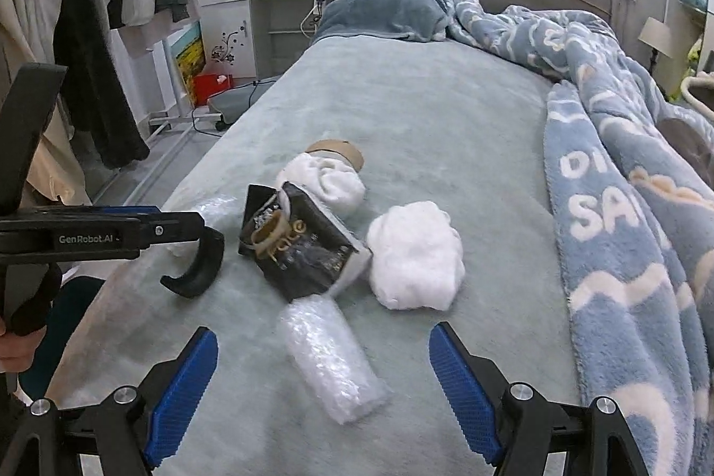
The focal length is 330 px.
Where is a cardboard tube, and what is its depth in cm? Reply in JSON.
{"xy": [337, 150], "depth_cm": 25.3}
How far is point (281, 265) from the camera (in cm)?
18.9
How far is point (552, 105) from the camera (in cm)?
35.5
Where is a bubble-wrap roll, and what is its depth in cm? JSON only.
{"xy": [332, 359], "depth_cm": 14.1}
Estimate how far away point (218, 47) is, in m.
1.434
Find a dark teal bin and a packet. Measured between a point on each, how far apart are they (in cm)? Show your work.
Dark teal bin: at (69, 306), depth ≈ 40.8 cm
Packet: at (300, 248), depth ≈ 18.7 cm
Gap across the image ≈ 41.7 cm
Depth gap = 40.8 − 18.7 = 22.1 cm
Distance = √(gap across the image² + depth gap²) = √(41.7² + 22.1²) = 47.2 cm
